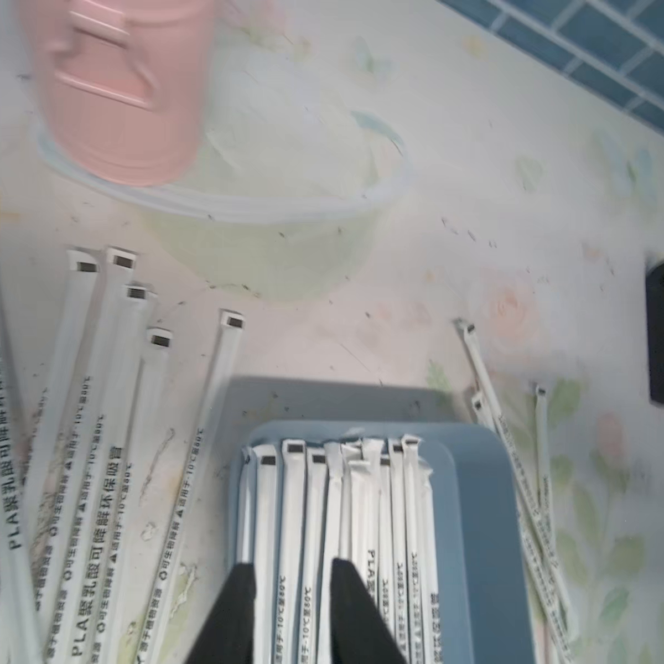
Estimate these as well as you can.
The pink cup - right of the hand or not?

no

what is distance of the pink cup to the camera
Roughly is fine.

16 cm

